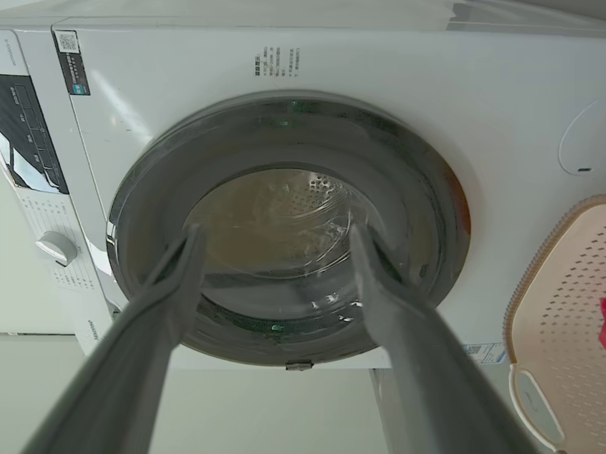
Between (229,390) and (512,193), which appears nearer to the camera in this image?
(512,193)

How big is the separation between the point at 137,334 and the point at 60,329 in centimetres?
173.1

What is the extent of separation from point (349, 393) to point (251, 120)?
1.33 meters

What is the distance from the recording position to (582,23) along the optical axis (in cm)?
47.5

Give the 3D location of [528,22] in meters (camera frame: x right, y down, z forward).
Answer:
(0.272, -0.247, 0.448)

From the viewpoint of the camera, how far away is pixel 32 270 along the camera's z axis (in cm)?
124.5

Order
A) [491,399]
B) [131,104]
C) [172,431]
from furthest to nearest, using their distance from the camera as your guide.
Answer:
[172,431]
[131,104]
[491,399]

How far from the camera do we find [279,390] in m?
1.42

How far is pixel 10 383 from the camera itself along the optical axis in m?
1.29

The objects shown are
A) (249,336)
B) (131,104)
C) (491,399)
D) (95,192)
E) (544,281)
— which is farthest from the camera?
(249,336)

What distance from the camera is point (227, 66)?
0.38 metres

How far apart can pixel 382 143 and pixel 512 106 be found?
0.17 metres

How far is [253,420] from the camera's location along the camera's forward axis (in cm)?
132.1

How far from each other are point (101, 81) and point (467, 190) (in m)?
0.47

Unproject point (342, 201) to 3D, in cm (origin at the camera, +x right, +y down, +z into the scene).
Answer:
(5.6, -3.9, 54.5)

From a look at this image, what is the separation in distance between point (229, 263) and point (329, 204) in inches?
7.42

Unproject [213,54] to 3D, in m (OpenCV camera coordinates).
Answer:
(-0.093, -0.180, 0.368)

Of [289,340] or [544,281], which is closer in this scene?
[544,281]

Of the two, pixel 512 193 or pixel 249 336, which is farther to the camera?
pixel 249 336

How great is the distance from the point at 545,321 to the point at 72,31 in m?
0.71

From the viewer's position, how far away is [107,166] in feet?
1.43

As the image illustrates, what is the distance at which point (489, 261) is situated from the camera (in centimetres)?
58.9

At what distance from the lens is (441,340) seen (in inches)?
2.98
